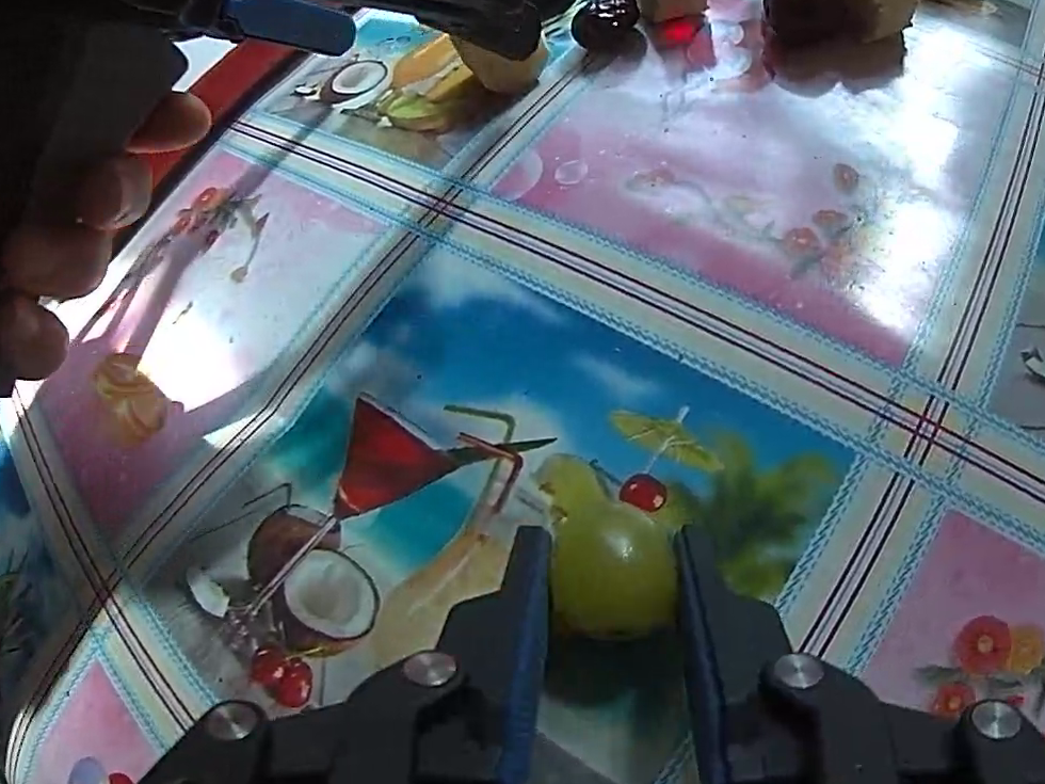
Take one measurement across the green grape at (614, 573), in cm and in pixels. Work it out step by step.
True span ≈ 2.4 cm
Endpoints: (614, 501), (614, 638)
Span in pixels = 638 - 501 = 137 px
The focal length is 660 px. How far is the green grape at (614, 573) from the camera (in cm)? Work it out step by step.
Distance = focal length × true span / span in pixels = 660 × 2.4 / 137 = 11.6 cm
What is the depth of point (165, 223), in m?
0.220
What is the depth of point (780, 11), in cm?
18.6
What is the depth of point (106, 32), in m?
0.091
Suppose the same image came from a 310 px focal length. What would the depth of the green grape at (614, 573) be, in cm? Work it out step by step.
Distance = focal length × true span / span in pixels = 310 × 2.4 / 137 = 5.4 cm
